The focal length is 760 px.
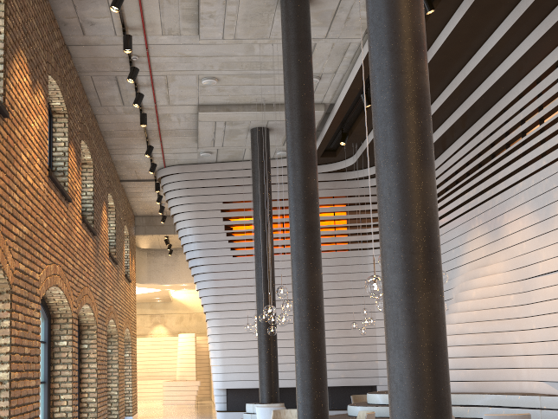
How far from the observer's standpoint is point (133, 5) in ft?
33.2

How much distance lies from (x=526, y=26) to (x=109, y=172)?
9.60 m

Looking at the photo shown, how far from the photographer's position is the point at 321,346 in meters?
8.96

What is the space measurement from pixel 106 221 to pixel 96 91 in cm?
361

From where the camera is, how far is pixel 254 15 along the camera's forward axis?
10304mm

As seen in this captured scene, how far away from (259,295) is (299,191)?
5454 millimetres

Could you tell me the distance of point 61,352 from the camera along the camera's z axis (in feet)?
35.7

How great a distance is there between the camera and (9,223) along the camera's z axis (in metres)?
7.30

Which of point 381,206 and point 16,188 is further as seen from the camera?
point 16,188

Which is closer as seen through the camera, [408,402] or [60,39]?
[408,402]

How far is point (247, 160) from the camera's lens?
704 inches

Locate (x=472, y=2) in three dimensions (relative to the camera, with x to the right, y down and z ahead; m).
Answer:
(2.38, -2.55, 9.76)

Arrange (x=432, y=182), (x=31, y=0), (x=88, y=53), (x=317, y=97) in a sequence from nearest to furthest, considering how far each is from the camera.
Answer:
(x=432, y=182) < (x=31, y=0) < (x=88, y=53) < (x=317, y=97)

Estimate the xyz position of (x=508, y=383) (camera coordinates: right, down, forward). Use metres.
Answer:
(3.34, 2.55, 11.22)

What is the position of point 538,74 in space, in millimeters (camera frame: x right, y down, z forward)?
(3559, -1850, 10887)

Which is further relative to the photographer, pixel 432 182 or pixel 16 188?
pixel 16 188

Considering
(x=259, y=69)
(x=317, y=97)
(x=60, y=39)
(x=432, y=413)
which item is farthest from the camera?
(x=317, y=97)

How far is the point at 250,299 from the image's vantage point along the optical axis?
17551mm

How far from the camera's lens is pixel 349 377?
17579 millimetres

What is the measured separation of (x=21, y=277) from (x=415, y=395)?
4757 mm

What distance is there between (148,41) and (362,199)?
786cm

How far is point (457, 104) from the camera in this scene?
42.6 feet

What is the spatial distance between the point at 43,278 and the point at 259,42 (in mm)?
4650
